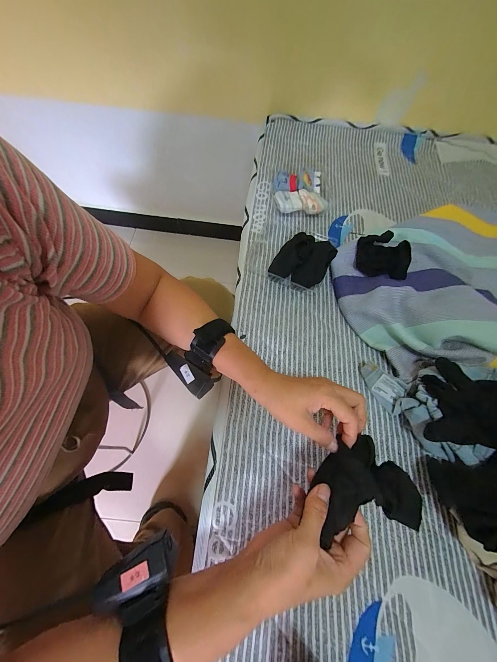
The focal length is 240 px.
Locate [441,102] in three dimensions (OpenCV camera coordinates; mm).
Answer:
(527, -623, 657)

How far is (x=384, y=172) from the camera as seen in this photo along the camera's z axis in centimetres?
59.6

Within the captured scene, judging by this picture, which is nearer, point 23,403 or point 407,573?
point 23,403

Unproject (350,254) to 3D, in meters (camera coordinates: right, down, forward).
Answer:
(0.189, -0.142, 0.449)

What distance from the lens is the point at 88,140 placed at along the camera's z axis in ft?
2.483

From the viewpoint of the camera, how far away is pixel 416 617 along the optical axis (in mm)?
276

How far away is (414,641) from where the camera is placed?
26.7 centimetres

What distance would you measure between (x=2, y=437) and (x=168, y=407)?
2.031 ft

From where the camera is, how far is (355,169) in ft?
1.939

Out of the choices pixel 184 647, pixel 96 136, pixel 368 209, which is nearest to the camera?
pixel 184 647

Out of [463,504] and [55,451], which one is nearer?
[55,451]

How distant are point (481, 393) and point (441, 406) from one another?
0.052 m

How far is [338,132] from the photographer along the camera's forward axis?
24.57 inches

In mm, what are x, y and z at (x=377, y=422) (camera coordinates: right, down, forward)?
(195, 139, 365)

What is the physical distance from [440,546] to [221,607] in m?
0.291

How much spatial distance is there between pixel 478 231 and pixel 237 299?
0.528 m

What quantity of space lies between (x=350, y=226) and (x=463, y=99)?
568mm

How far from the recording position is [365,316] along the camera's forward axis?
410 millimetres

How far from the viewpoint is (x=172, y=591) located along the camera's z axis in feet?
0.705

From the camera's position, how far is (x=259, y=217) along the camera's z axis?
0.511 metres

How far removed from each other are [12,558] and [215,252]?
40.47 inches

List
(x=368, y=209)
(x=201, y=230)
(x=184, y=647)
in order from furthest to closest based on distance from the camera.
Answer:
1. (x=201, y=230)
2. (x=368, y=209)
3. (x=184, y=647)

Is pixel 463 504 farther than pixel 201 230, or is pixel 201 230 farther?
pixel 201 230
